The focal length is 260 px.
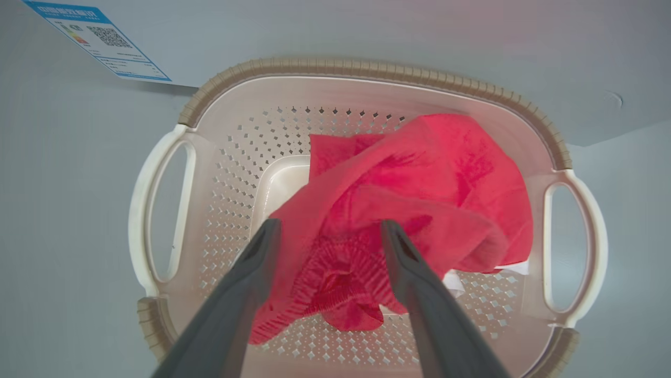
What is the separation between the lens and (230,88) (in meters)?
0.181

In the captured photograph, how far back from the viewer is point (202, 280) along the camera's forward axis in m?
0.202

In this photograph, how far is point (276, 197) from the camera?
284 millimetres

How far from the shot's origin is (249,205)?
26.8 centimetres
